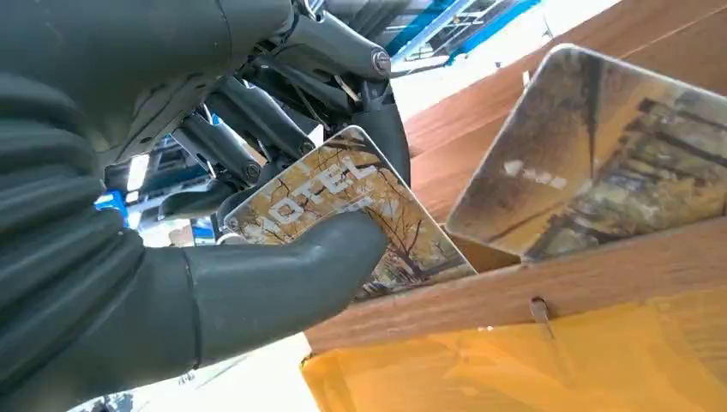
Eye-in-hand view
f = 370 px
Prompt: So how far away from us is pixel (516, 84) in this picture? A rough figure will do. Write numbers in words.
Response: twenty-two centimetres

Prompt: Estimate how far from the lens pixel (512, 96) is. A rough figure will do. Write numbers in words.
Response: twenty-two centimetres

